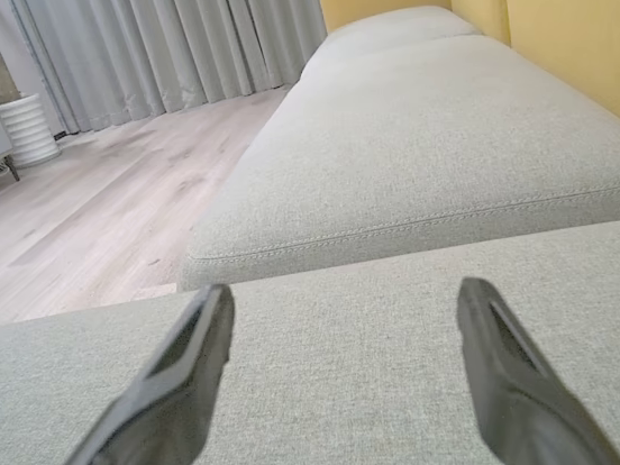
Taking depth into account, point (36, 245) and point (368, 15) are 1762mm apart.
The estimated depth of point (368, 15) from the camera is 2632mm.
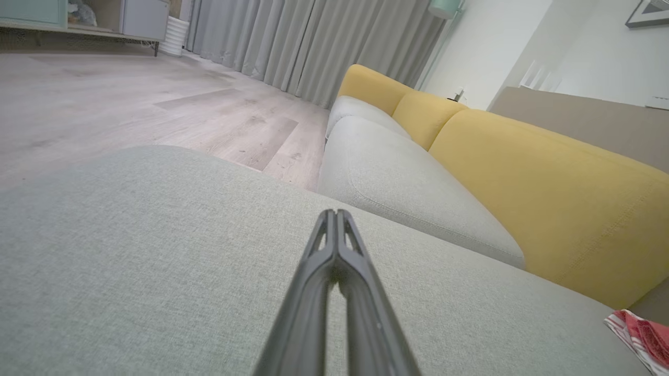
Taking depth into account, the yellow sofa backrest at (522, 178) and point (297, 113) are 2114mm apart.
The estimated depth of point (297, 113) from the camera is 2533mm.
